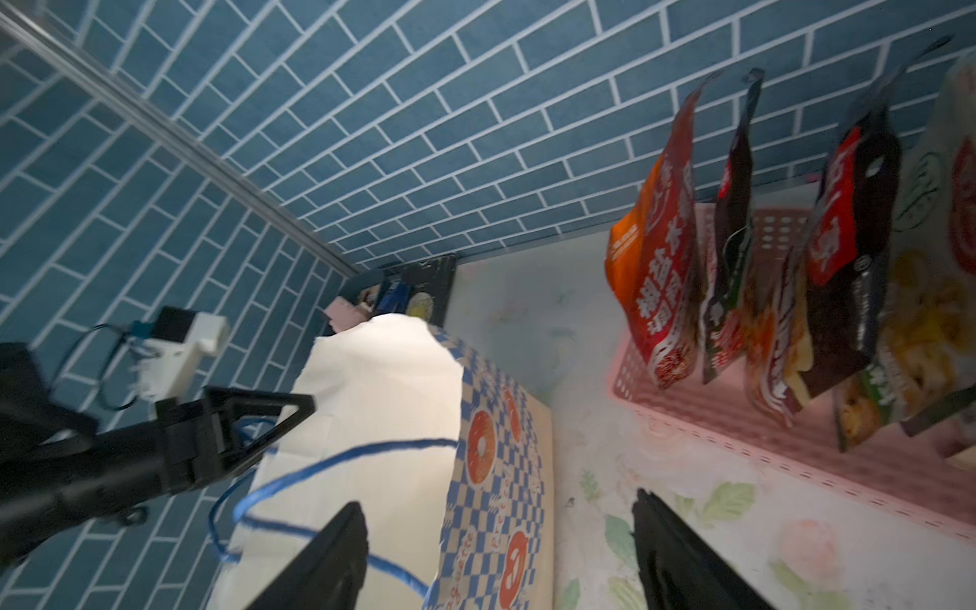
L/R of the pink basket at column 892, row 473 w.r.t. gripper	right
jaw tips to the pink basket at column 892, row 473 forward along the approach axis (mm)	151
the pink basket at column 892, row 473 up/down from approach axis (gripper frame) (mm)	161 down
